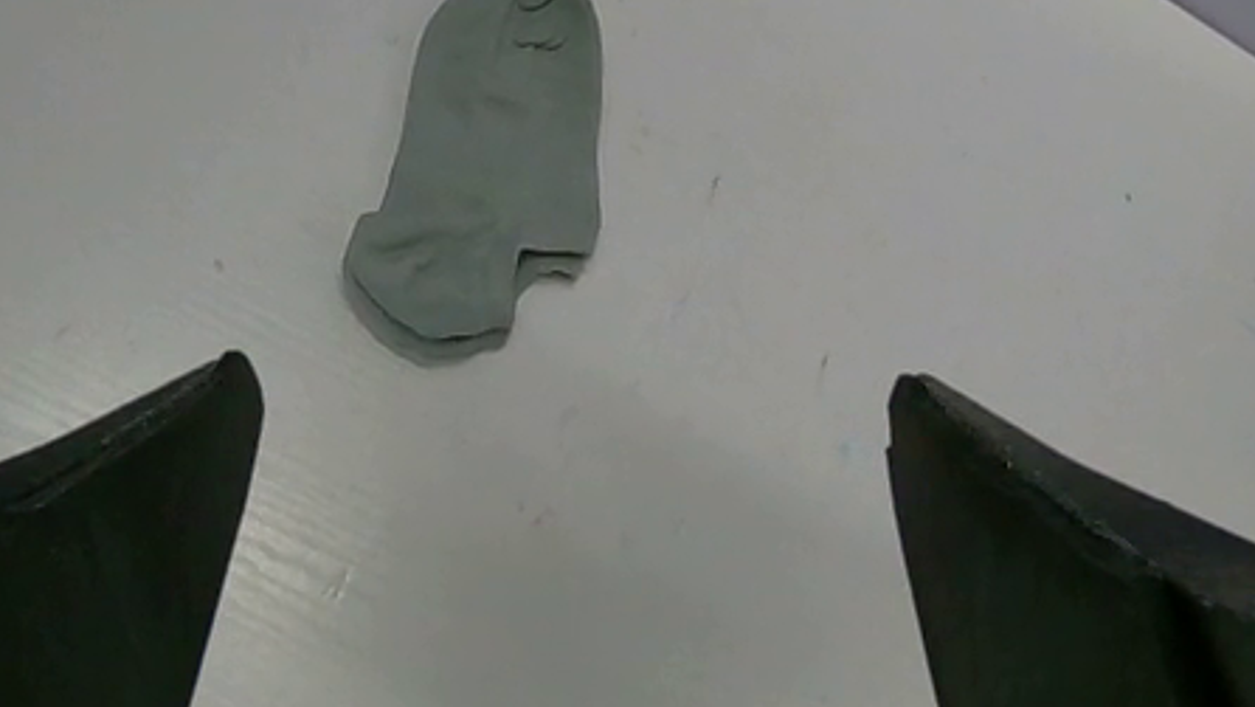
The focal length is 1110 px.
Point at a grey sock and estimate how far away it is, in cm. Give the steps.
Location: (491, 207)
Edge pixels: (402, 134), (598, 204)
Size in pixels = sqrt((598 - 402)^2 + (204 - 134)^2) = 208 px
Physical size ≈ 7.9 cm
Distance from the camera = focal length * physical size / size in pixels = 1110 * 7.9 / 208 = 42.2 cm
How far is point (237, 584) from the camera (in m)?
0.34
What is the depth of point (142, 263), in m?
0.37
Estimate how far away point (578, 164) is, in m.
0.43
